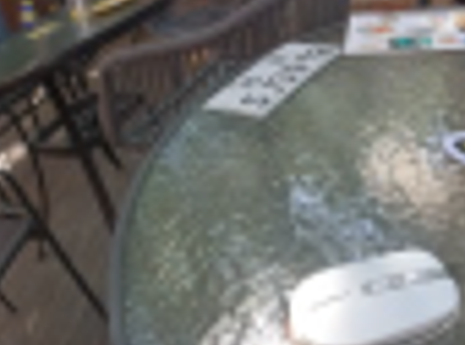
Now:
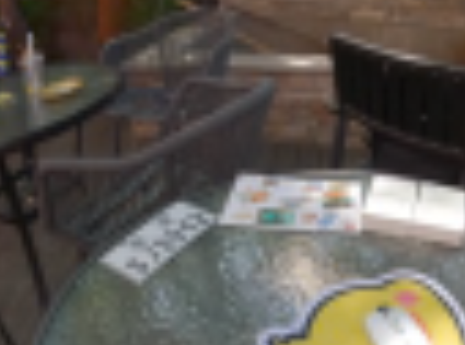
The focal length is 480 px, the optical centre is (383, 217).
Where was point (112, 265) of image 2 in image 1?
[220, 107]
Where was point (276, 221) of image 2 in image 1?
[412, 46]
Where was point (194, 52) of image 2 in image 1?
out of view
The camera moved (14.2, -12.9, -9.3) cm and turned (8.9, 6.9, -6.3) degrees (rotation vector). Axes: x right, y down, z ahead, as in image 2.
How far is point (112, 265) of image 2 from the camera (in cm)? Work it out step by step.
Match in image 1: (220, 107)
Lens distortion: too large to triangulate
Estimated depth ≈ 56.9 cm
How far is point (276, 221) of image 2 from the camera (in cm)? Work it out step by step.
Match in image 1: (412, 46)
Lens distortion: too large to triangulate
Estimated depth ≈ 69.6 cm
